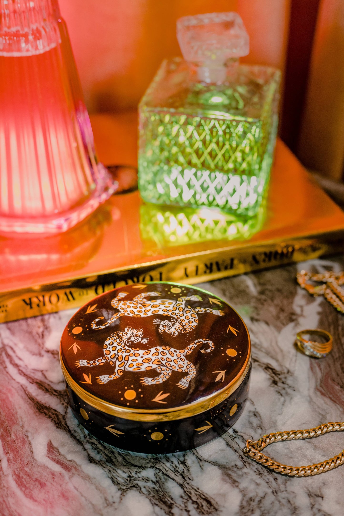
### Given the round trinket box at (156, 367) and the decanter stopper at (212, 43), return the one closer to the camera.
The round trinket box

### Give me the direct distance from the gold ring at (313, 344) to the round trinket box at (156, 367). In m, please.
Around 0.110 m

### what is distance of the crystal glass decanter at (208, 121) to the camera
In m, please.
Around 0.488 m

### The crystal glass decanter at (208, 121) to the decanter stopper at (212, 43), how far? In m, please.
Around 0.050 m

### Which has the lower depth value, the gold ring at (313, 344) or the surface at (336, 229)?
The gold ring at (313, 344)

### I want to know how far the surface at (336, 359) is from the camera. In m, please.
Around 0.447 m

